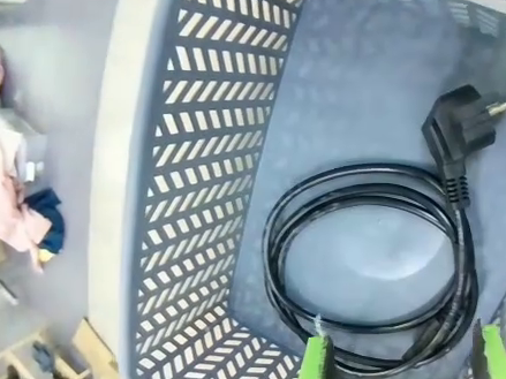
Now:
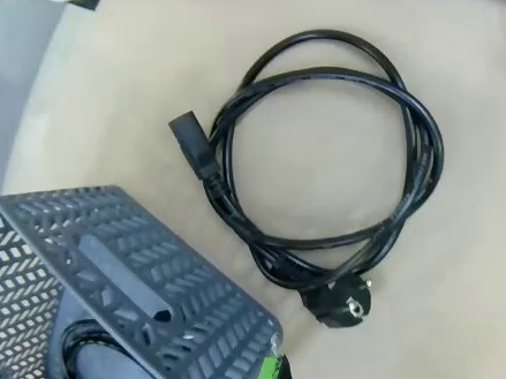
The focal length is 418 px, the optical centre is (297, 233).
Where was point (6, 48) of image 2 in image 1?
[60, 83]
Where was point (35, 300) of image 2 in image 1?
[226, 166]
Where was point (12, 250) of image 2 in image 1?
[209, 52]
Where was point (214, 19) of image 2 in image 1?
out of view
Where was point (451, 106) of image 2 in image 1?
out of view
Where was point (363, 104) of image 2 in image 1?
out of view
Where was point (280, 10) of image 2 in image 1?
out of view
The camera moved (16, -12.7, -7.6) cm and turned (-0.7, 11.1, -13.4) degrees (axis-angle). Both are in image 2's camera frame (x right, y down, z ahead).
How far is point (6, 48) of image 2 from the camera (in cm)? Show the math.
In image 1: (60, 83)
Lens distortion: too large to triangulate
Depth by eye: about 148.2 cm
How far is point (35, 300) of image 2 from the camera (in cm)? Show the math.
In image 1: (226, 166)
Lens distortion: too large to triangulate
Depth by eye: about 33.7 cm
